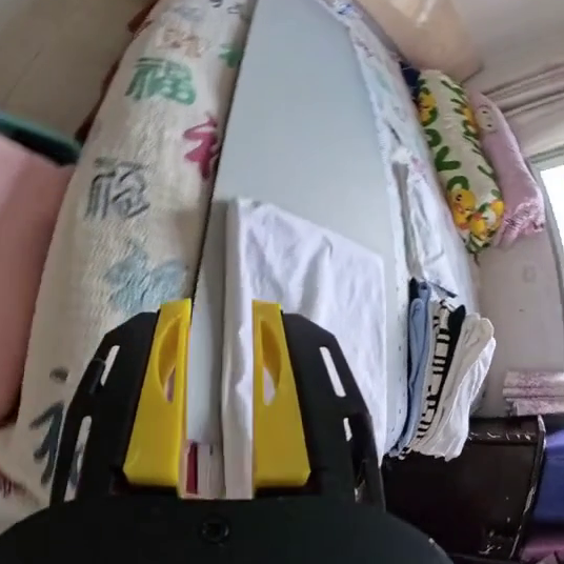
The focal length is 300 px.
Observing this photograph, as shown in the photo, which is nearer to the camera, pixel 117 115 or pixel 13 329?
pixel 13 329

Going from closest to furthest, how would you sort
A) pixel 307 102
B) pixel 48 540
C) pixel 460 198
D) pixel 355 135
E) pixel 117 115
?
pixel 48 540, pixel 117 115, pixel 307 102, pixel 355 135, pixel 460 198

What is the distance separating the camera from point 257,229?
0.348 metres

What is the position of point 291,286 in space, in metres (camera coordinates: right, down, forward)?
(0.013, 0.006, 0.377)

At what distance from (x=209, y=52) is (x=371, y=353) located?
63.5 centimetres

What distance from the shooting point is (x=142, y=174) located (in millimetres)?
318

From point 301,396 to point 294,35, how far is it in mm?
980

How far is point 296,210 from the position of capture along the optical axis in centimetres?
47.6

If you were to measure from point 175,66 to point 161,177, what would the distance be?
0.236m

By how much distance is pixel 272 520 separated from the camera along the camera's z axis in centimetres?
4.6

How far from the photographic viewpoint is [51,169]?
1.056 ft

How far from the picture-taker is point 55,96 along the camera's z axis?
2.223ft

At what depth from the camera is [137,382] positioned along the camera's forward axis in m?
0.074

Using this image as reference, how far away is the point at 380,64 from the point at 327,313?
169.7cm

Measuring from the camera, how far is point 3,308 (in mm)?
261

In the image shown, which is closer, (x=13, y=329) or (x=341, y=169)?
(x=13, y=329)

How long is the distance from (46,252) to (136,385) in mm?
366

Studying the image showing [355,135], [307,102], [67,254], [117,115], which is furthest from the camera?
[355,135]

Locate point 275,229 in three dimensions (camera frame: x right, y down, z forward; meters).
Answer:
(-0.007, -0.065, 0.366)

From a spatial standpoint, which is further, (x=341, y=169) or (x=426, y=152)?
(x=426, y=152)

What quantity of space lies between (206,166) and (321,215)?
226mm

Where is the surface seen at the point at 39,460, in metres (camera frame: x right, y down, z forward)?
(-0.227, 0.175, 0.186)

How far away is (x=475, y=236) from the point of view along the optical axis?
67.09 inches
